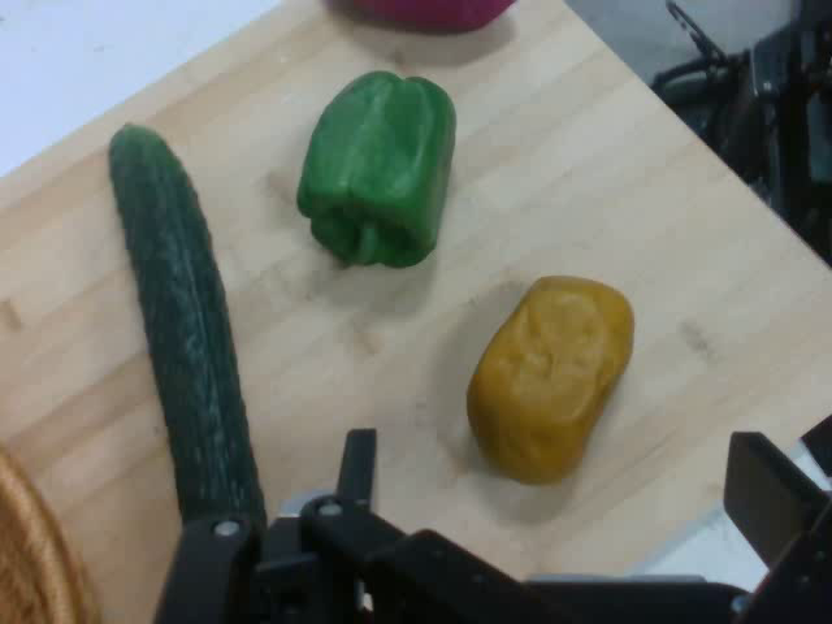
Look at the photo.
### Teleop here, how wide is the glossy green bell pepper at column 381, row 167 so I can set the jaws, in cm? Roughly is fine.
Approx. 7 cm

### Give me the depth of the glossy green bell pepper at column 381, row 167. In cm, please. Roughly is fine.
Approx. 35 cm

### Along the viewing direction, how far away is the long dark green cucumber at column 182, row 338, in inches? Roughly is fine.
Approx. 14 in

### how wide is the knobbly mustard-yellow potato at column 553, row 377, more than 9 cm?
No

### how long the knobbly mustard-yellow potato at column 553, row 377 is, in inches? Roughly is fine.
Approx. 4 in

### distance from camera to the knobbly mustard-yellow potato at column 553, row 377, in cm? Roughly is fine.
Approx. 33 cm

